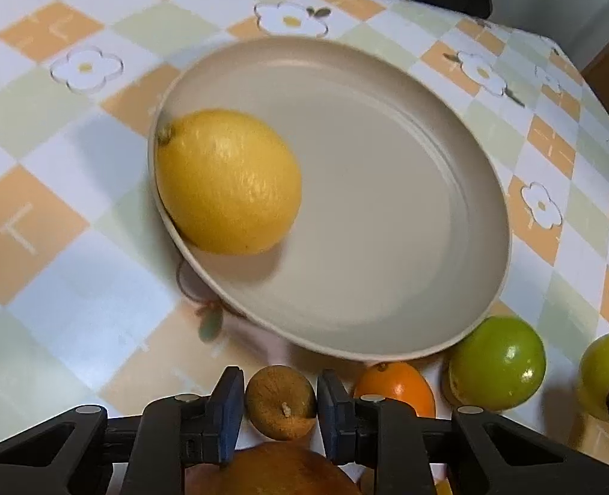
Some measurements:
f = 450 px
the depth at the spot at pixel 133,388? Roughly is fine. 16cm.
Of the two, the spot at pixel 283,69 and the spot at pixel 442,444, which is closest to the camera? The spot at pixel 442,444.
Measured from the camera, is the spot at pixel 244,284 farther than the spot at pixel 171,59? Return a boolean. False
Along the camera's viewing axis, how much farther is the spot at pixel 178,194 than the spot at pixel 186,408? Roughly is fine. 6cm.
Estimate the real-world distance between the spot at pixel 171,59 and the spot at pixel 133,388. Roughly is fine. 19cm.
